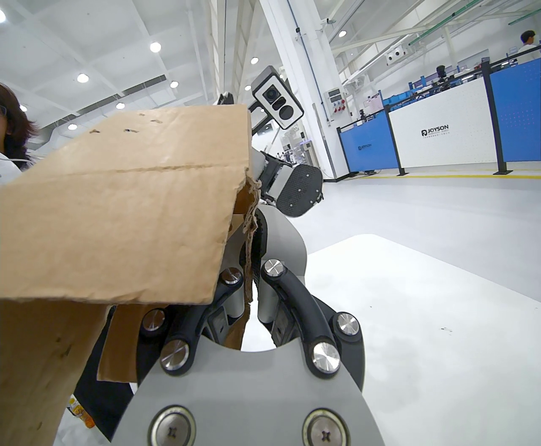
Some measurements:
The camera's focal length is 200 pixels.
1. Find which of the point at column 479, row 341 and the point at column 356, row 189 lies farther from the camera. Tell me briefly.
The more distant is the point at column 356, row 189.
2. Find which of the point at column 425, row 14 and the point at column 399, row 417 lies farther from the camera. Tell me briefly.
The more distant is the point at column 425, row 14.
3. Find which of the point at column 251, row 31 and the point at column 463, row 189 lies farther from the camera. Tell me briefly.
The more distant is the point at column 251, row 31.
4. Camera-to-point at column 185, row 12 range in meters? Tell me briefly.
Depth: 3.09 metres.
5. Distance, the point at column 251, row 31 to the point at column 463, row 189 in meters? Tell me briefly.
Around 3.85 metres, point to point.
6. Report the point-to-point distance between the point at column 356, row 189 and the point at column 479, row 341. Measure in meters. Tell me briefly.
It's about 3.51 metres.
